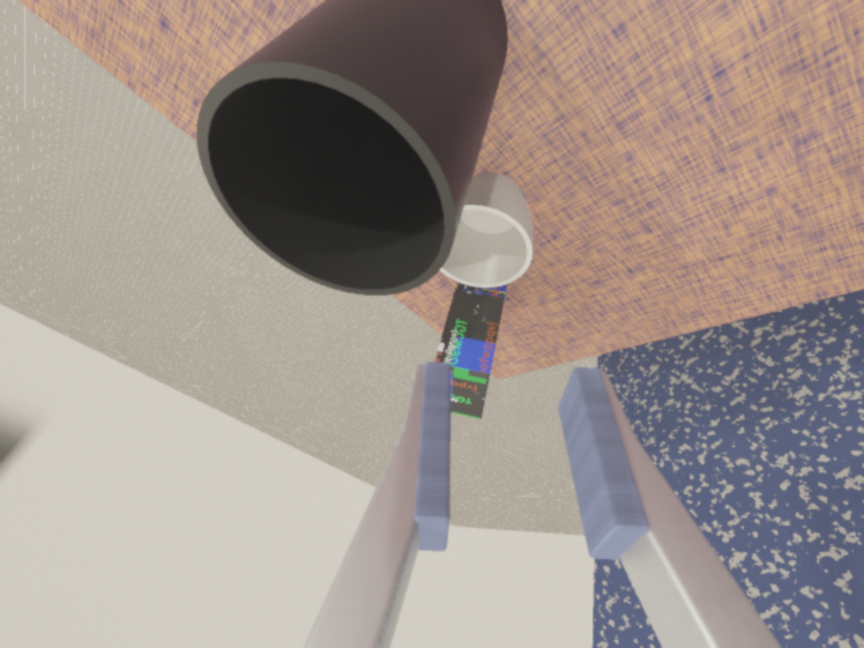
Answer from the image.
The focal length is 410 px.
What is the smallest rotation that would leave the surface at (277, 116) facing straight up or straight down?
89 degrees.
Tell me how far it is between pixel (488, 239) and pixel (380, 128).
10.5 cm.
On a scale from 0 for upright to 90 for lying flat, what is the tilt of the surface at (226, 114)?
1 degree.
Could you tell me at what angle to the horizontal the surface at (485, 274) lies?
86 degrees.
